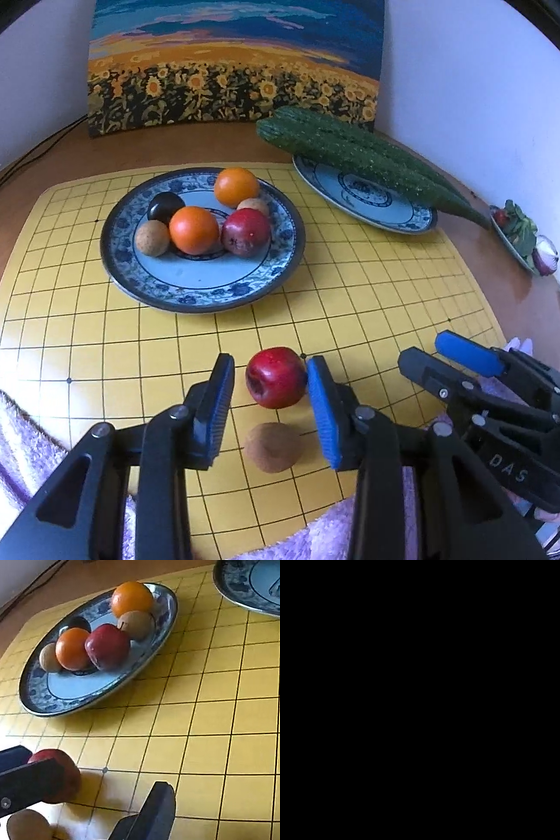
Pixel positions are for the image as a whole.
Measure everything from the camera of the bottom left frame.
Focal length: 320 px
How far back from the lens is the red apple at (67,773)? around 16.2 centimeters
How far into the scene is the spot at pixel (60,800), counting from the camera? around 16.5 centimeters
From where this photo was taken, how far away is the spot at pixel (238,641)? around 19.4 centimeters
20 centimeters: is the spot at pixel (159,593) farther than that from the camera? yes
